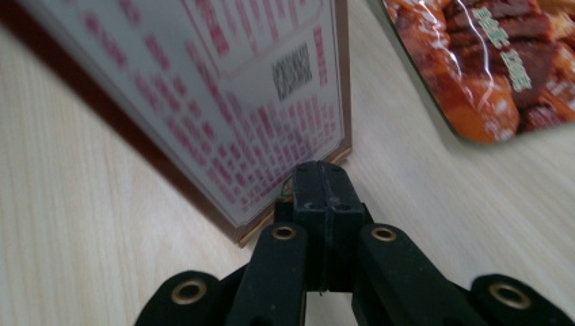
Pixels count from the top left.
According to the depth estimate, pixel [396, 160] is 12cm from the camera.
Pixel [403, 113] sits 13cm from the camera.
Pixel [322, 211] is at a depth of 7cm.
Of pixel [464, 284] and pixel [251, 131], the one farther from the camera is pixel [464, 284].
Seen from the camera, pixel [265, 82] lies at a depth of 8cm.
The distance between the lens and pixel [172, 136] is 7cm.
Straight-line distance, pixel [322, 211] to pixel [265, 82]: 4cm.
